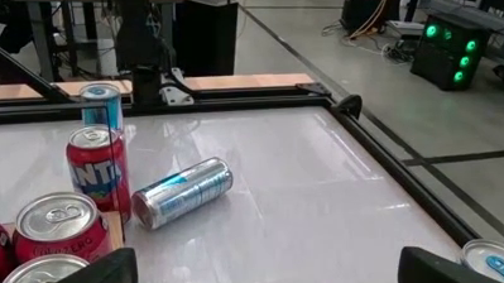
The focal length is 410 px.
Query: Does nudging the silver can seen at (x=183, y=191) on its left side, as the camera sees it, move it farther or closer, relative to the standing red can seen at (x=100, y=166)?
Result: farther
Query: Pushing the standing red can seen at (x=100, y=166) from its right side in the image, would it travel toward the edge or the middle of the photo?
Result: the edge
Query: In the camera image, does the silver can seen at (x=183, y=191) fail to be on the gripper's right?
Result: yes
